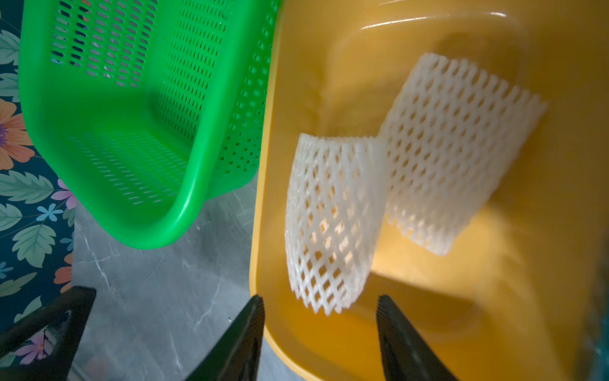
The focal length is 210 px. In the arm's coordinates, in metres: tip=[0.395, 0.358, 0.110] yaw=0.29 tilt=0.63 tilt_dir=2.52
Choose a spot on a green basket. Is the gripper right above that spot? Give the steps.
Green basket: pixel (144, 77)
Where the gripper would land: (333, 284)
Offset right in the image ≈ -0.268 m
Offset up in the image ≈ 0.179 m
Image right, in the arm's axes = (cos(yaw), sin(yaw)) = (cos(0.29), sin(0.29)) = (0.958, 0.286)
Image up, in the arm's axes = (-sin(yaw), cos(yaw)) = (-0.286, 0.958)
Move = offset right * image right + offset up * image up = -0.268 * (0.958, 0.286) + 0.179 * (-0.286, 0.958) = (-0.308, 0.095) m
Goal = tip + move = (0.395, 0.358) + (-0.308, 0.095) = (0.087, 0.453) m
Distance to move = sqrt((-0.308)^2 + 0.095^2) = 0.322 m
Lined up (within 0.02 m)? 0.322 >= 0.02, so no
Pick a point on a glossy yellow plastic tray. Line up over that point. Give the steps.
Glossy yellow plastic tray: pixel (495, 302)
Where the gripper would land: (333, 284)
Offset right in the image ≈ 0.090 m
Offset up in the image ≈ -0.019 m
Image right, in the arm's axes = (cos(yaw), sin(yaw)) = (cos(0.29), sin(0.29)) = (0.958, 0.286)
Image up, in the arm's axes = (-sin(yaw), cos(yaw)) = (-0.286, 0.958)
Move = offset right * image right + offset up * image up = 0.090 * (0.958, 0.286) + (-0.019) * (-0.286, 0.958) = (0.092, 0.008) m
Goal = tip + move = (0.395, 0.358) + (0.092, 0.008) = (0.487, 0.366) m
Distance to move = sqrt(0.092^2 + 0.008^2) = 0.092 m
Lined up to begin with (within 0.02 m)? 0.092 >= 0.02, so no
